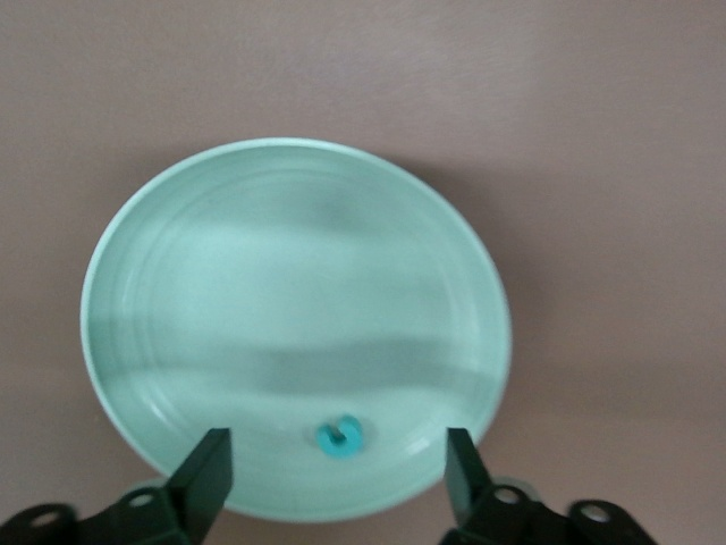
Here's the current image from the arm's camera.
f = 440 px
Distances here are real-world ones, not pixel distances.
Compute the norm of the vector from the spot at pixel (43, 228) to the spot at pixel (587, 358). Answer: Around 283 millimeters.
Compute the norm of the vector from the spot at pixel (254, 293) to the spot at pixel (692, 399). Answer: Around 246 millimeters.
Compute the norm of the vector from the spot at pixel (217, 382) to the spot at pixel (424, 321). Answer: Around 113 millimeters.
The spot at pixel (43, 228) is how far from the camera? Answer: Around 210 millimeters.
What's the depth to the spot at pixel (217, 382)? Answer: Around 230 millimeters.
I want to know how far the spot at pixel (254, 293) is from the camera. Answer: Around 216 millimeters.
